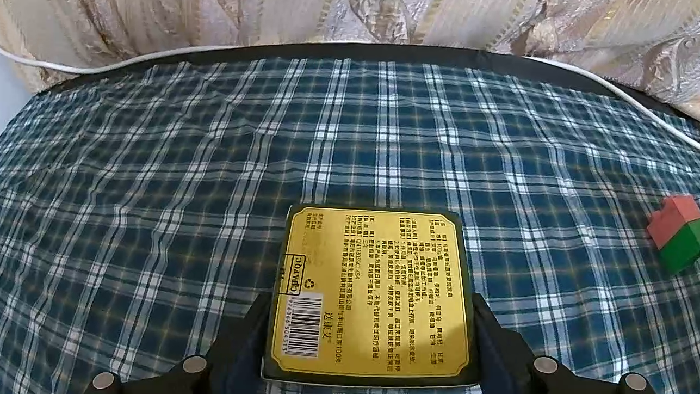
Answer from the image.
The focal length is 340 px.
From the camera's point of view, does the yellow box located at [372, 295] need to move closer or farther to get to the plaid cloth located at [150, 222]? farther
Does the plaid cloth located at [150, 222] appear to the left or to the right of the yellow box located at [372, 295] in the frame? left
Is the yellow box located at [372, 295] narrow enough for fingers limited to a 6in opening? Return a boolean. true
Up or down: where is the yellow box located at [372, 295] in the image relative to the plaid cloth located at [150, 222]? down
